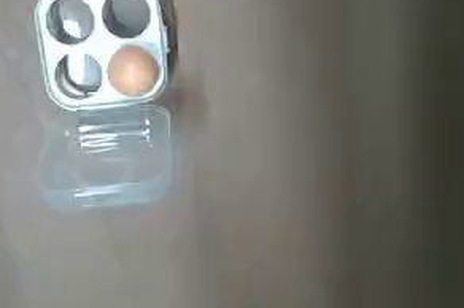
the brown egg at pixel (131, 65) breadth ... 1.6 inches.
